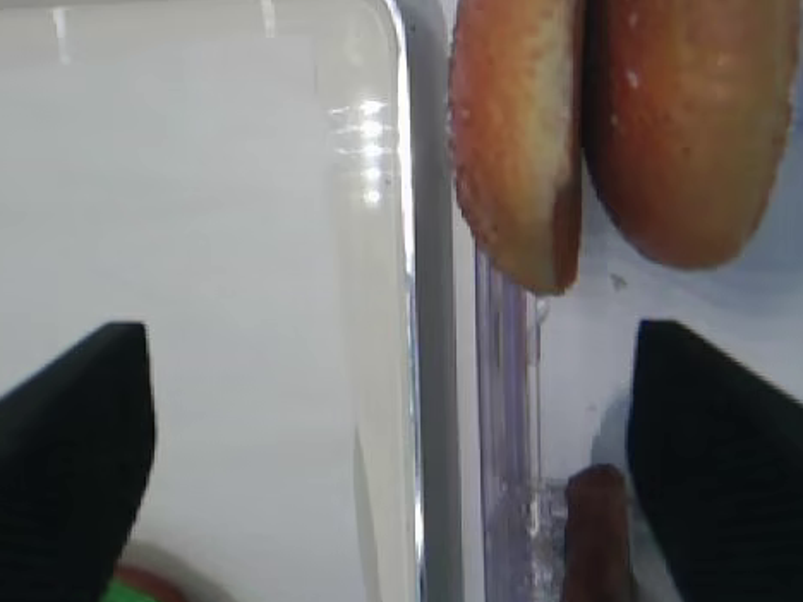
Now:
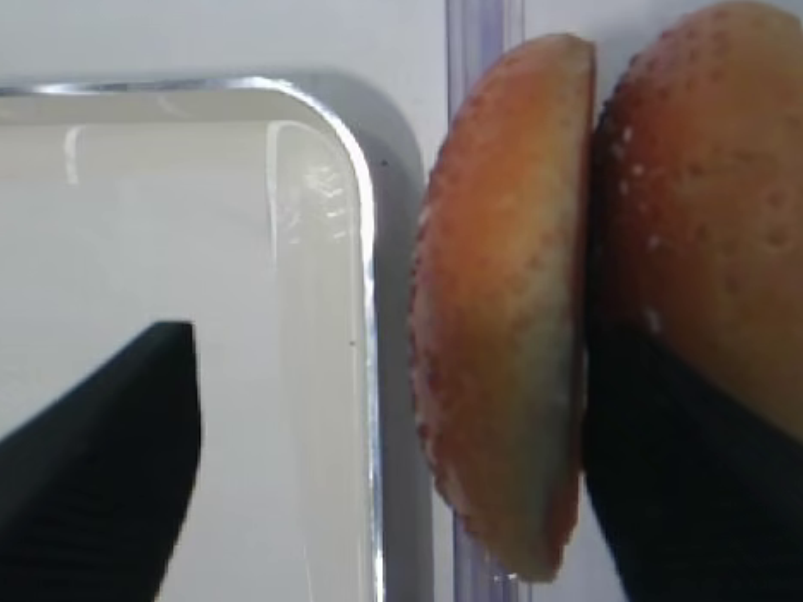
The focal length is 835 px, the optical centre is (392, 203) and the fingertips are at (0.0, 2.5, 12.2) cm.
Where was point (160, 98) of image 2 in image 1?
out of view
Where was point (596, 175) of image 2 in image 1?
out of view
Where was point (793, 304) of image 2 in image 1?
[733, 45]
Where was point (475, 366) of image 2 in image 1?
[500, 97]
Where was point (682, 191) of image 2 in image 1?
out of view
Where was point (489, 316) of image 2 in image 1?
[512, 55]
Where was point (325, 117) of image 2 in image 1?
out of view
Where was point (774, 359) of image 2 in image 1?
[720, 89]
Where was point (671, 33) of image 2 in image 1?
out of view
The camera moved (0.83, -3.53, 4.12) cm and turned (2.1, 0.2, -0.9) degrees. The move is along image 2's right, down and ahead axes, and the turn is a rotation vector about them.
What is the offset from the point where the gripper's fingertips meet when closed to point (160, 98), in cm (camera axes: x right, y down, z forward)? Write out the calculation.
Same point in image 1: out of view, so can't triangulate
Depth by eye ≈ 22.0 cm
Right of the camera = (x − centre x) × depth ÷ focal length = (160 − 392) × 22.0 ÷ 835 = -6.1 cm
Down from the camera = (y − centre y) × depth ÷ focal length = (98 − 203) × 22.0 ÷ 835 = -2.8 cm
Offset = (right, down, depth) − fingertips = (-6.1, -2.8, 22.0) − (0.0, 2.5, 12.2) = (-6.1, -5.3, 9.8) cm
Between the fingers? no
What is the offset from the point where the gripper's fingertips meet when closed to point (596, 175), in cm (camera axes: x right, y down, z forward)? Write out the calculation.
Same point in image 1: out of view, so can't triangulate
Depth by eye ≈ 14.4 cm
Right of the camera = (x − centre x) × depth ÷ focal length = (596 − 392) × 14.4 ÷ 835 = 3.5 cm
Down from the camera = (y − centre y) × depth ÷ focal length = (175 − 203) × 14.4 ÷ 835 = -0.5 cm
Offset = (right, down, depth) − fingertips = (3.5, -0.5, 14.4) − (0.0, 2.5, 12.2) = (3.5, -3.0, 2.2) cm
Between the fingers? no
